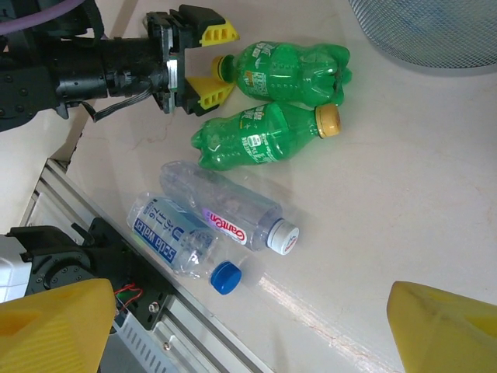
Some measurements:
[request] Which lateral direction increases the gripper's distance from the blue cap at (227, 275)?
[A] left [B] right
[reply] [B]
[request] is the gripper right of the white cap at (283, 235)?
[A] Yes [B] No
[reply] [B]
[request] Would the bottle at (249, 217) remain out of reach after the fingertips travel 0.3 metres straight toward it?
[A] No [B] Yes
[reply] [A]
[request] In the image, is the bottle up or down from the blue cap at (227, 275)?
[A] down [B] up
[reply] [B]
